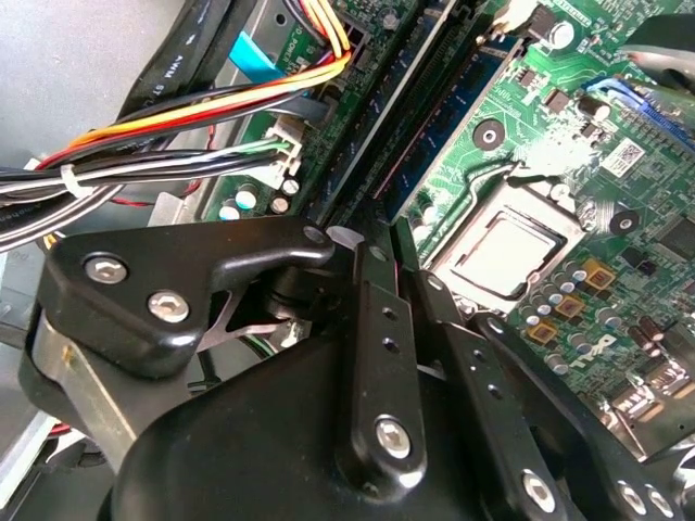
**How far is point (x=407, y=391) from the ram near (x=449, y=117)?**
9.5 cm.

**Tell me how far into the scene the ram near (x=449, y=117) sits, measured from the camera.**
13.8 cm.

**Please identify which of point (x=391, y=390) and point (x=272, y=144) is nearest the camera.**
Point (x=391, y=390).

**From the camera, how far is point (x=407, y=391)?**
7.8 cm.

**Depth of point (x=453, y=343) from the viewer?**
9.8 cm.

**point (x=561, y=129) or point (x=88, y=399) nearer to camera**
Point (x=88, y=399).

